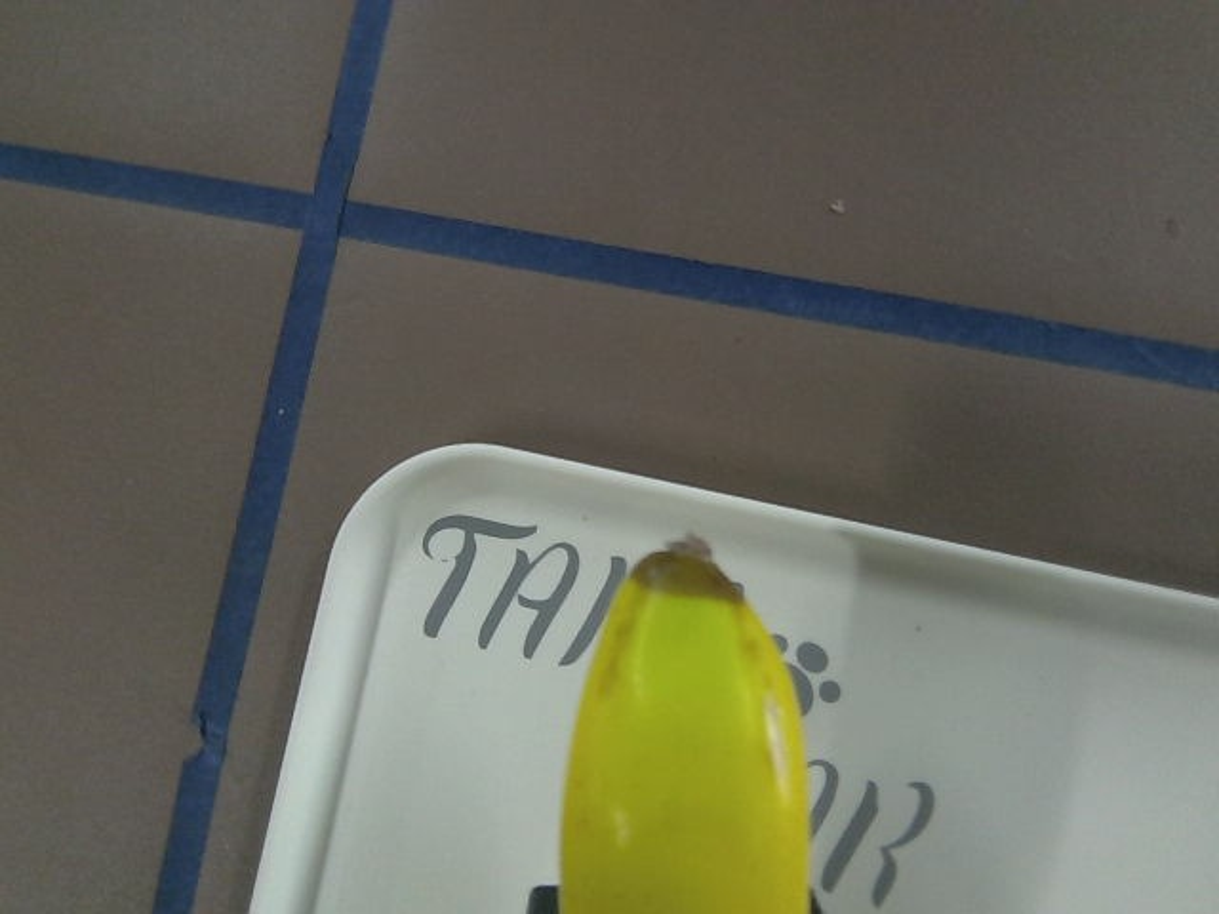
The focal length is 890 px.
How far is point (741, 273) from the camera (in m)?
0.22
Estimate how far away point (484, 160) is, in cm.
22.7
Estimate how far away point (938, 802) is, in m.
0.20
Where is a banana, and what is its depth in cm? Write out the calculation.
Position in the image: (688, 779)
Edges: (576, 725), (799, 725)
Size in pixels = 799 − 576 = 223 px
Physical size ≈ 3.3 cm
Depth = focal length × physical size ÷ size in pixels = 890 × 3.3 ÷ 223 = 13.2 cm
